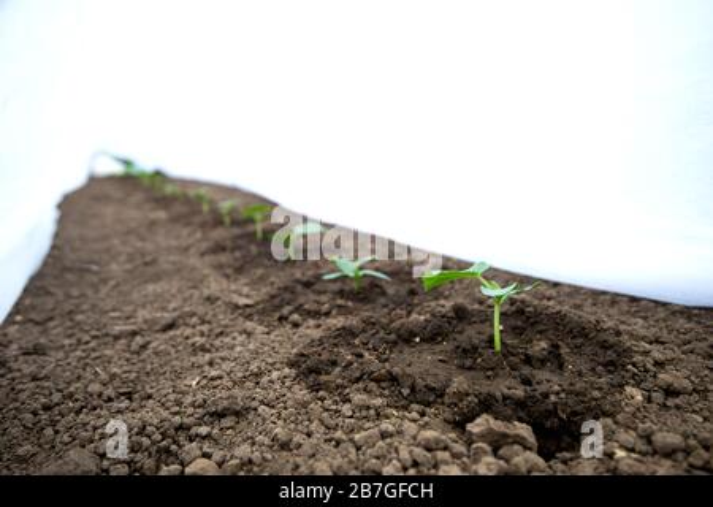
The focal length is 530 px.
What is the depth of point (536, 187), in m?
0.414
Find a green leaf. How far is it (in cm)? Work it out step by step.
Position in the image: (453, 276)
Endpoints: (423, 282), (488, 268)
Apparent size = √((488 − 423)² + (282 − 268)²) = 66 px
Real size ≈ 4.0 cm
Distance from the camera = focal length × real size / apparent size = 530 × 4.0 / 66 = 32.1 cm
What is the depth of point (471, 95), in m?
0.438
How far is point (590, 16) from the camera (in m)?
0.374
